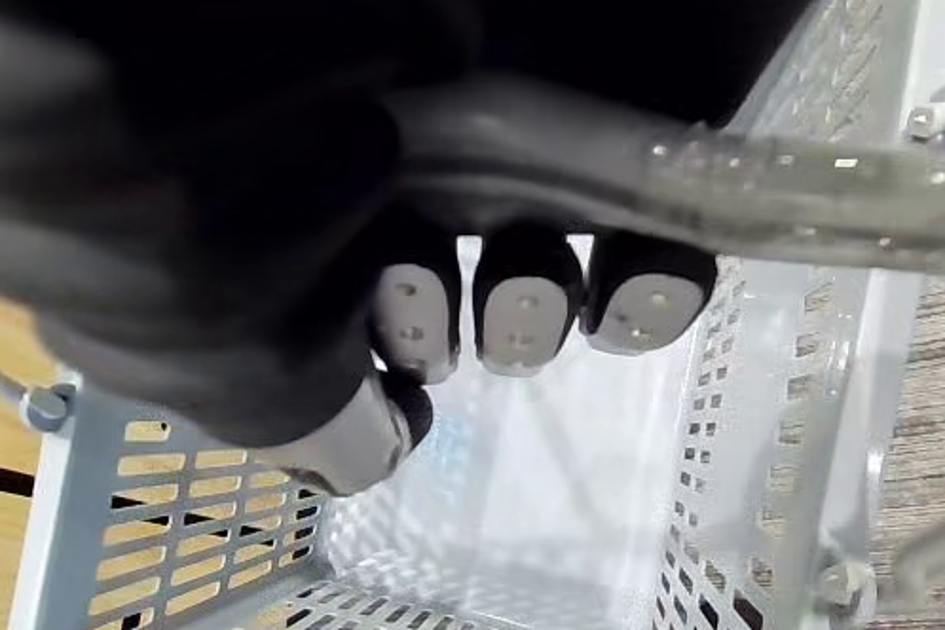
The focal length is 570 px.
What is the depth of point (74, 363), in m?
0.067
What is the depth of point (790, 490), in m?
0.153
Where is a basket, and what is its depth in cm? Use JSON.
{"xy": [560, 627], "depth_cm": 33.5}
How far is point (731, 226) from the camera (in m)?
0.064
